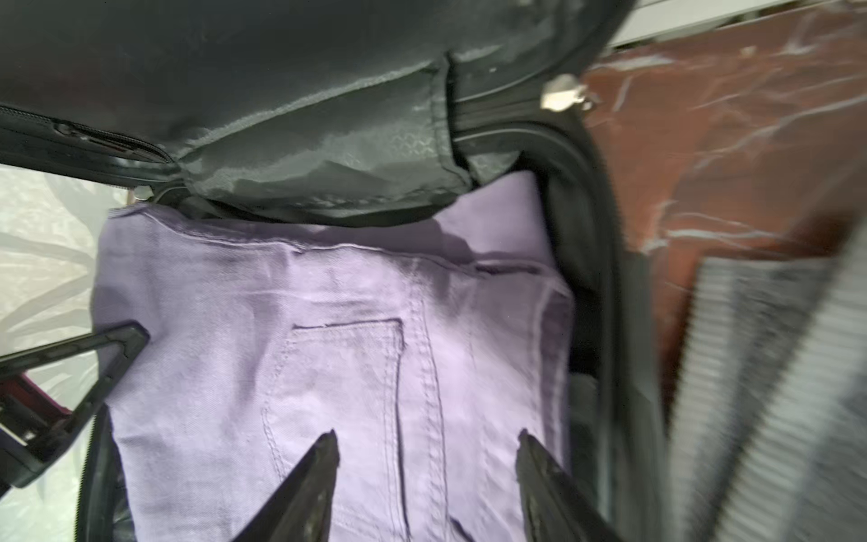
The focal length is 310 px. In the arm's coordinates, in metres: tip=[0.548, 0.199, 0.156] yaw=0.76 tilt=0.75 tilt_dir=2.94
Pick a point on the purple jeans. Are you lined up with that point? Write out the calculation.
Purple jeans: pixel (328, 329)
Where the gripper would land, going straight down: (474, 402)
Gap right in the image ≈ -0.113 m
Gap up in the image ≈ 0.029 m
Image right, in the arm's axes = (cos(yaw), sin(yaw)) = (cos(0.76), sin(0.76)) = (0.725, 0.689)
Image up, in the arm's axes = (-sin(yaw), cos(yaw)) = (-0.689, 0.725)
Move = gap right × image right + gap up × image up = -0.113 × (0.725, 0.689) + 0.029 × (-0.689, 0.725) = (-0.102, -0.057) m
Goal = tip + move = (0.548, 0.199) + (-0.102, -0.057) = (0.446, 0.142) m
Length of the move = √((-0.102)² + (-0.057)²) = 0.117 m
Lined up (within 0.02 m)? 0.117 ≥ 0.02, so no
